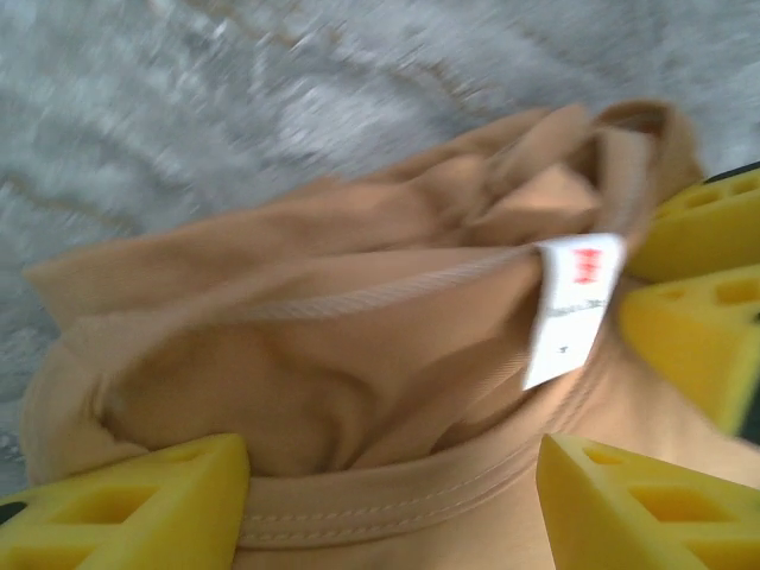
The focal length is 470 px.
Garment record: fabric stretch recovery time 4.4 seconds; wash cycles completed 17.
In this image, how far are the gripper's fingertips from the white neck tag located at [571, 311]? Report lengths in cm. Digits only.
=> 5.2
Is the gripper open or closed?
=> The gripper is open, as its yellow fingers are spread apart.
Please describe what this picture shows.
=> The picture shows a crumpled tan fabric item with a white label on a mottled grey surface, with yellow gripper fingers at the edges of the view.
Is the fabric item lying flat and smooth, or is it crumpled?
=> The fabric item is crumpled, with several visible folds.
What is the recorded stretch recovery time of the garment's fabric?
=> 4.4 seconds
